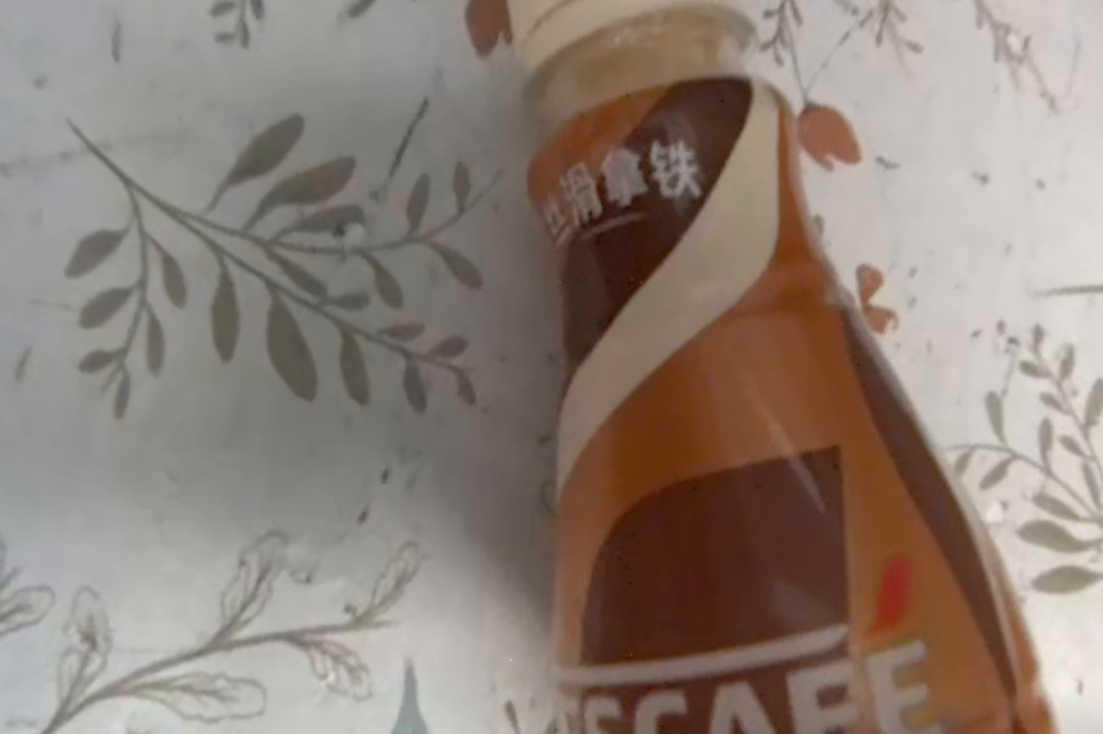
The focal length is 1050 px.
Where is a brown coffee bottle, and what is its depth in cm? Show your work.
Position in the image: (772, 514)
Edge pixels: (555, 614), (984, 533)
Size in the image = sqrt((984 - 555)^2 + (614 - 533)^2) = 437 px
True size ≈ 5.2 cm
Distance from the camera = focal length * true size / size in the image = 1050 * 5.2 / 437 = 12.5 cm
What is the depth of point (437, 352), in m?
0.157
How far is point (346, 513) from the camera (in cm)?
15.3
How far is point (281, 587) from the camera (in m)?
0.150
